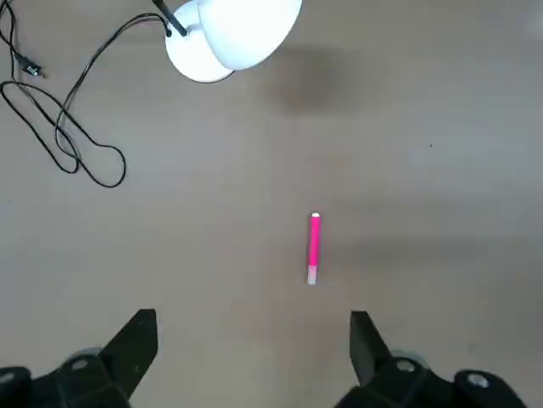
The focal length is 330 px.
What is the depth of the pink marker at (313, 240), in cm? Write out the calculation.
Actual size: about 13.4 cm
Opposite edges: (312, 284), (315, 213)
Apparent size = sqrt((315 - 312)^2 + (284 - 213)^2) = 71 px
Depth = focal length * actual size / apparent size = 330 * 13.4 / 71 = 62.3 cm
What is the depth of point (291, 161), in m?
0.600
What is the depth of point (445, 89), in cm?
58.4
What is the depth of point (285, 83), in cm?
58.7
